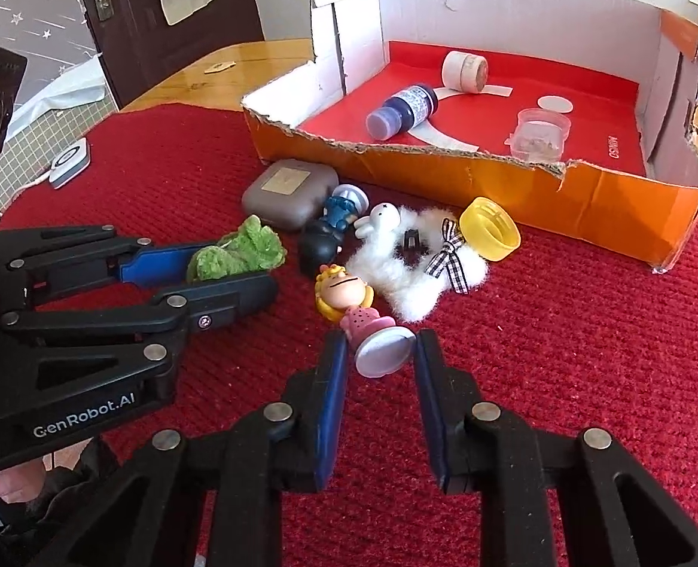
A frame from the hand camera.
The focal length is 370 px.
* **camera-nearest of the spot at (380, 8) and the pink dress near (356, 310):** The pink dress near (356, 310).
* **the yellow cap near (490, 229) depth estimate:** 16.1 centimetres.
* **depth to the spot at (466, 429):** 7.3 centimetres.
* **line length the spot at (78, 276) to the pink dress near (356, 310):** 12.0 centimetres.
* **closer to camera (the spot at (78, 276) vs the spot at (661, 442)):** The spot at (661, 442).
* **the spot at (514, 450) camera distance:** 6.2 centimetres.
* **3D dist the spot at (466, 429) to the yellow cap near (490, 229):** 11.2 centimetres.
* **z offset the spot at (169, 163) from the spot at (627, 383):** 17.2 centimetres.
